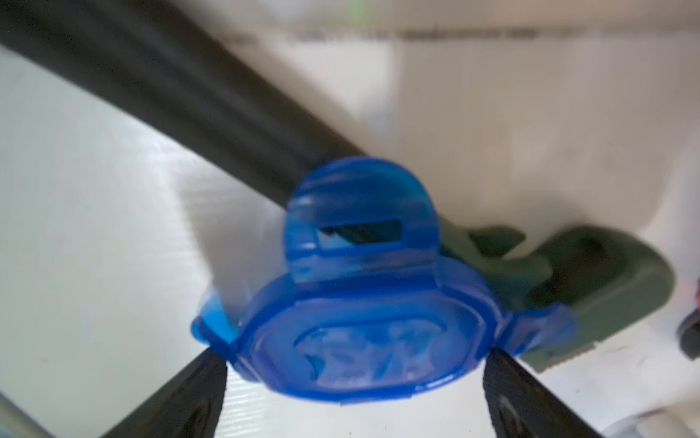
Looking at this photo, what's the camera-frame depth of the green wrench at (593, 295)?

0.084 m

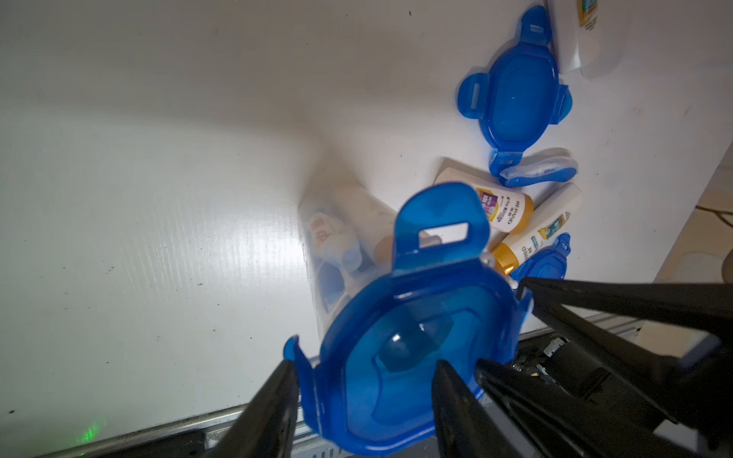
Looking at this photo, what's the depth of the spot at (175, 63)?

0.149 m

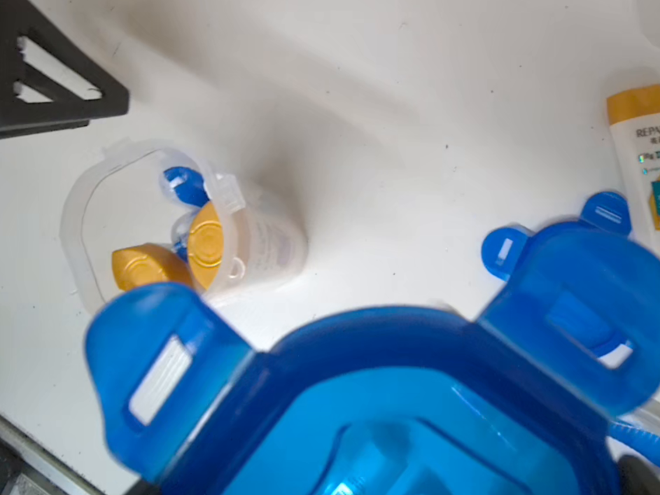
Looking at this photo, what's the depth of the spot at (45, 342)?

0.390 m

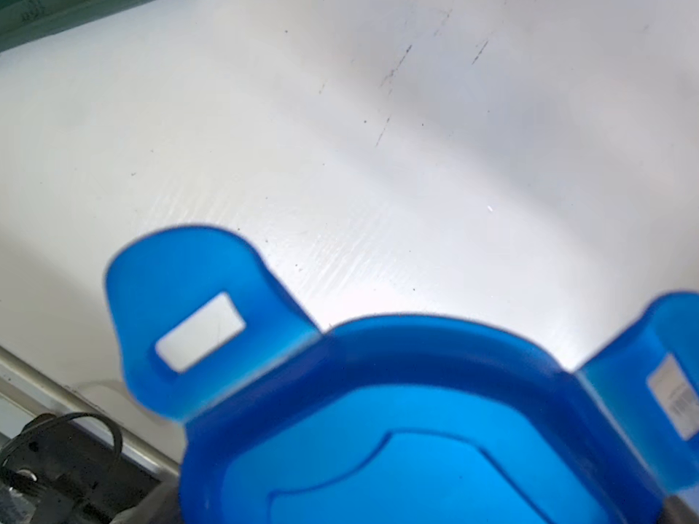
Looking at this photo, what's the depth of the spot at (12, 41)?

0.250 m

